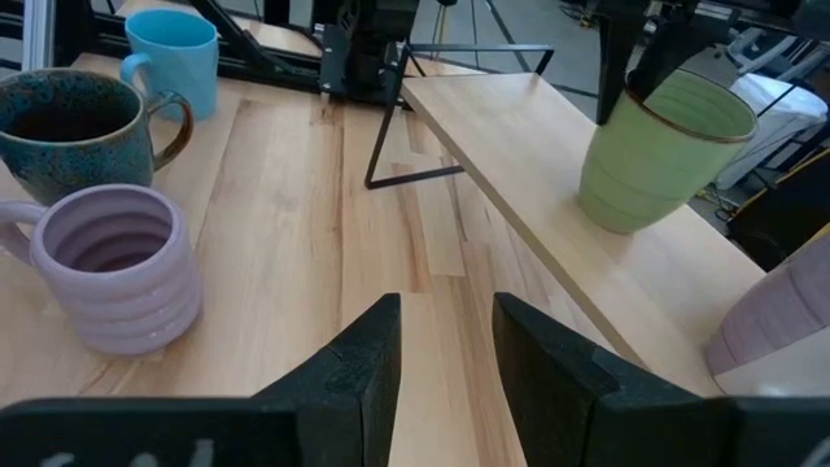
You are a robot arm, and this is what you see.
Q: Move the end effector until it points at the green mug at <672, 136> — how far in each direction, sideways and vertical in inches? Round it. Number only. Positive means right and up.
A: (+6, +1)
Q: Distance between end-effector fingertips and the handle at <165, 97> in inches? Round it. Number only.
A: 15
Q: How far left/right must the TCP travel to sit in line with the ribbed lilac mug at <108, 251> in inches? Round it. Number only. Count right as positive.
A: -10
Q: Find the distance between the green mug at <672, 136> and the camera. (in inches) Round it. Number only.
A: 10
